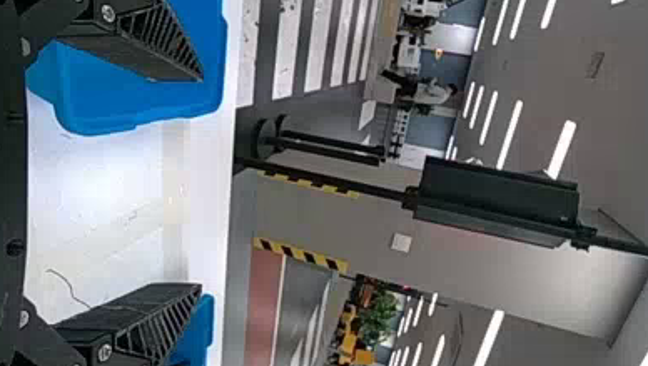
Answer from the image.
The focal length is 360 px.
The range from the camera to point column 286, row 361 is 5.12 metres.
The range from the camera to point column 567, row 144 is 3.80 metres.
Point column 515, row 284 sits 2.48 metres from the camera.
From the viewpoint of this photo, point column 358, row 246 is 2.73 metres away.
The z-distance from the camera to point column 96, row 132 is 0.31 metres.
Point column 398, row 7 has a depth from the camera of 6.94 metres.
From the lens, point column 338, row 306 is about 8.78 metres away.
The real-world distance between point column 358, row 246 and point column 515, row 284 is approximately 1.13 metres.
